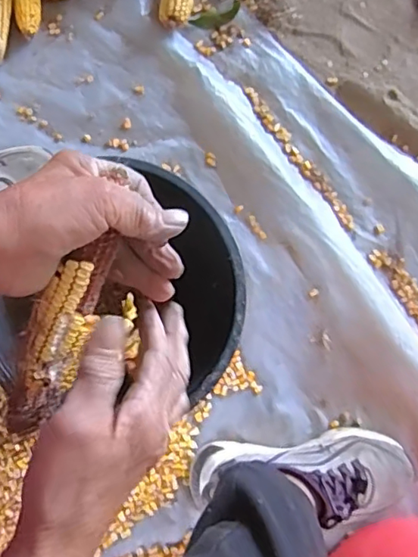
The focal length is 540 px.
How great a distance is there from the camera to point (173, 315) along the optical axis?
355mm

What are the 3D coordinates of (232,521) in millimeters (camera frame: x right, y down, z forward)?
(14, 213, 529)

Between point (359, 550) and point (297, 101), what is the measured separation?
51.0 centimetres

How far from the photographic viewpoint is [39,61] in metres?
0.64

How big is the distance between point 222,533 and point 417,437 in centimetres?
29.3

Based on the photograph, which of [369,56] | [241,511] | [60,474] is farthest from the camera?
[369,56]

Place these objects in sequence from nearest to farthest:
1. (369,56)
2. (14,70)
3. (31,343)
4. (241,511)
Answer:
(31,343)
(241,511)
(14,70)
(369,56)

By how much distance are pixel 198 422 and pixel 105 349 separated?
16.11 inches

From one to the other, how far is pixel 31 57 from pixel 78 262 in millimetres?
461

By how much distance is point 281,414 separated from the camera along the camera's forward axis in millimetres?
680

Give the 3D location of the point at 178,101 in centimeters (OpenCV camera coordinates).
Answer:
(-4.0, -22.3, 65.6)

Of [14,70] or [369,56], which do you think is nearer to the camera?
[14,70]

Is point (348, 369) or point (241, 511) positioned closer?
point (241, 511)

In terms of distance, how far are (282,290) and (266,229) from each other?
0.243ft

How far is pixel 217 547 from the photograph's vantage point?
0.47m

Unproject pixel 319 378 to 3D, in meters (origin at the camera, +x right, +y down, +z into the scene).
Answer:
(0.122, 0.112, 0.688)

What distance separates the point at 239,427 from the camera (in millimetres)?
671

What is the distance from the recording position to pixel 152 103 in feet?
2.15

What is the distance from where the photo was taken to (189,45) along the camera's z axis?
0.66m

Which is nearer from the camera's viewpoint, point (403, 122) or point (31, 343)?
point (31, 343)

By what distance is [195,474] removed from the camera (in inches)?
25.79

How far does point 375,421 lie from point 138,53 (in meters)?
0.53

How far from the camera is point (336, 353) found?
0.68 m
